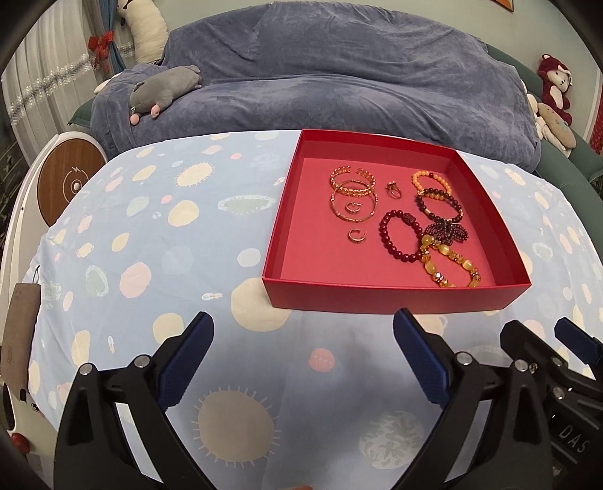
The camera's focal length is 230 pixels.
| front-most of the grey plush toy at (162,90), the shallow red tray at (392,297) | the shallow red tray |
| closer to viewer the point at (456,397) vs the blue cover at (339,75) | the point at (456,397) |
| viewer distance to the point at (429,303) | 16.2 cm |
| the point at (466,323) distance to camera | 16.8 cm |
| the point at (318,366) range from camera | 15.9 cm |
| the point at (218,75) camera distance | 101.4 cm |
| the point at (359,115) distance from lens | 71.4 cm |
